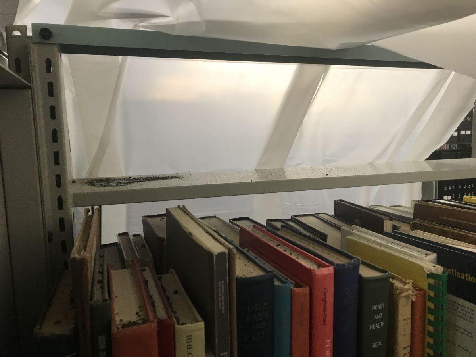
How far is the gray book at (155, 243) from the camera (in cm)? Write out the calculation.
Edge pixels: (155, 214), (157, 274)
Physical size: about 12.9 cm
Apparent size = sqrt((157 - 155)^2 + (274 - 214)^2) = 60 px
Focal length: about 340 px
Depth = focal length * physical size / apparent size = 340 * 12.9 / 60 = 73.1 cm
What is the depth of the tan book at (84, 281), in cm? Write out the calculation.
Edge pixels: (90, 208), (79, 356)
Physical size: about 19.2 cm
Apparent size = sqrt((90 - 79)^2 + (356 - 208)^2) = 148 px
Depth = focal length * physical size / apparent size = 340 * 19.2 / 148 = 44.1 cm
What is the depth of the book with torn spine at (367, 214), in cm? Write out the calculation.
Edge pixels: (333, 207), (393, 227)
Physical size: about 15.9 cm
Apparent size = sqrt((393 - 333)^2 + (227 - 207)^2) = 63 px
Depth = focal length * physical size / apparent size = 340 * 15.9 / 63 = 85.8 cm
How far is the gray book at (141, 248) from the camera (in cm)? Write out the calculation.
Edge pixels: (136, 233), (150, 267)
Physical size: about 8.0 cm
Apparent size = sqrt((150 - 136)^2 + (267 - 233)^2) = 37 px
Depth = focal length * physical size / apparent size = 340 * 8.0 / 37 = 73.5 cm
